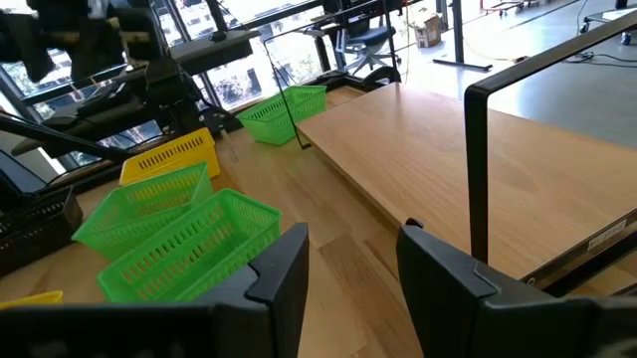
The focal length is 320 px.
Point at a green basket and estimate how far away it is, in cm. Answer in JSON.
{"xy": [142, 205], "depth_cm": 46.9}
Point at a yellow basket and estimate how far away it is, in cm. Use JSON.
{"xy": [52, 297], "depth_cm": 30.0}
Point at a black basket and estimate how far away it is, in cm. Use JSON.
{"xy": [38, 225], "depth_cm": 49.4}
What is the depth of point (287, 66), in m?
3.301
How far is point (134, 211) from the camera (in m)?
0.463
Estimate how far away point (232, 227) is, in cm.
37.9
